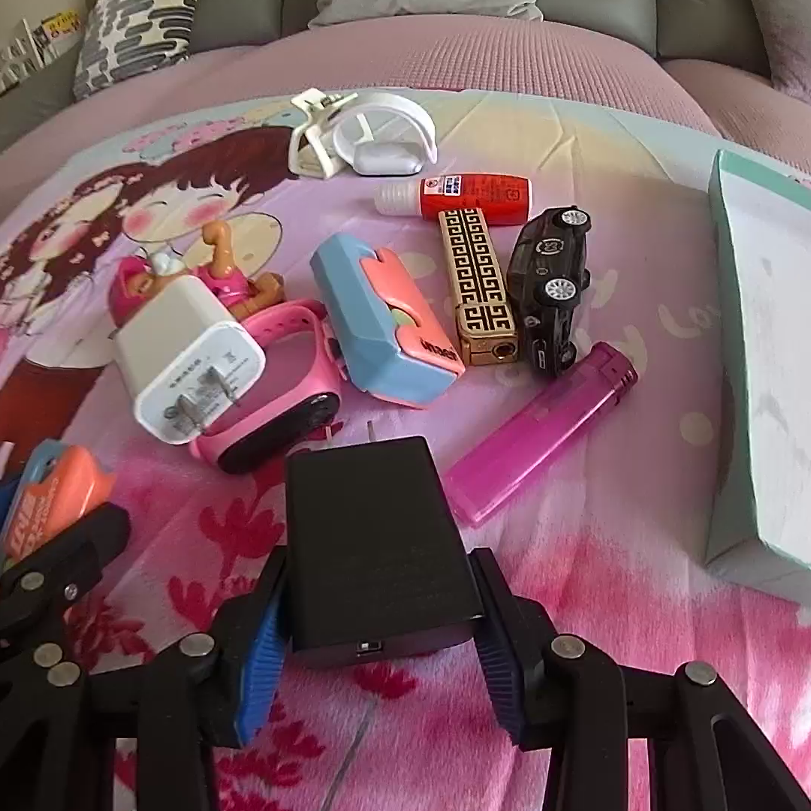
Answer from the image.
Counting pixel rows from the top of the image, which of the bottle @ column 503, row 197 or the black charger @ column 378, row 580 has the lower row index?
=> the bottle
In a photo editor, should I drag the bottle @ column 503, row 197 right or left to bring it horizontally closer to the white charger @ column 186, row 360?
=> left
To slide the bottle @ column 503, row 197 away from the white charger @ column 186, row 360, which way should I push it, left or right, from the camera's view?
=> right
